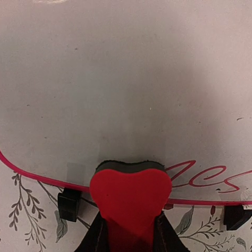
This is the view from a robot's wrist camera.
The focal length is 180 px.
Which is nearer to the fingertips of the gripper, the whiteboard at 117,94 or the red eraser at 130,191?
The red eraser.
